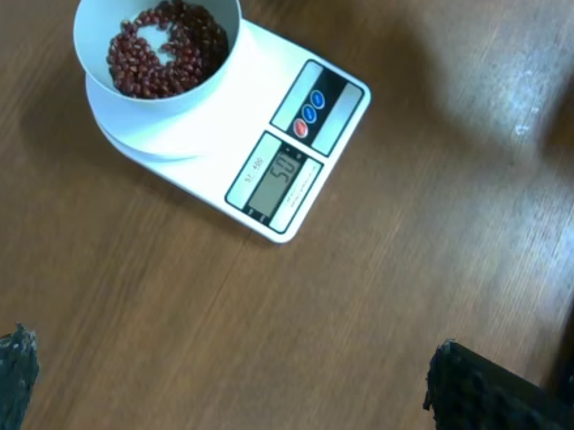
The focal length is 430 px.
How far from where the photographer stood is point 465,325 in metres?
0.345

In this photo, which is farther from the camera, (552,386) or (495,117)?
(495,117)

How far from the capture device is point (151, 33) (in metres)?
0.332

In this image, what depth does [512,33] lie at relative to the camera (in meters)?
0.398

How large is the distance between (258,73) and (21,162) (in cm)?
22.4

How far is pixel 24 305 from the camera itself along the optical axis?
12.92 inches

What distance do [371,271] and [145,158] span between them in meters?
0.204

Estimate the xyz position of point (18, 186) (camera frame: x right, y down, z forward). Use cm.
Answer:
(-23.6, -2.5, 34.7)

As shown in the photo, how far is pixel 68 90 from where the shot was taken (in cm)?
36.7

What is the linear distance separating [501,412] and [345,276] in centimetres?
26.9

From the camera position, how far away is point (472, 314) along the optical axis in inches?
13.68

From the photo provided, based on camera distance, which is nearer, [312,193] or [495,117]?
[312,193]

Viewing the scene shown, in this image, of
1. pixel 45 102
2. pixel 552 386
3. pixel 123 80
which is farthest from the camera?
pixel 45 102

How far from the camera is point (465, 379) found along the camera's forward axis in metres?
0.091

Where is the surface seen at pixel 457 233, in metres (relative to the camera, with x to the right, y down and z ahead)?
(0.136, 0.015, 0.359)

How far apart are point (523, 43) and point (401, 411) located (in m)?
0.331

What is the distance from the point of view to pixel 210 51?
327mm

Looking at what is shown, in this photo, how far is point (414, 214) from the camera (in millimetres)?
360

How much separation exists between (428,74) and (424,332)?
8.66 inches

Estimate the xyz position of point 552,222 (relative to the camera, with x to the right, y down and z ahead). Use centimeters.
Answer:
(21.3, 0.6, 36.6)

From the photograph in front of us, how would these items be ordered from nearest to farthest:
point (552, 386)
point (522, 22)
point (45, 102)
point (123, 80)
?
1. point (123, 80)
2. point (552, 386)
3. point (45, 102)
4. point (522, 22)

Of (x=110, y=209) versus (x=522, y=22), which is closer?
(x=110, y=209)
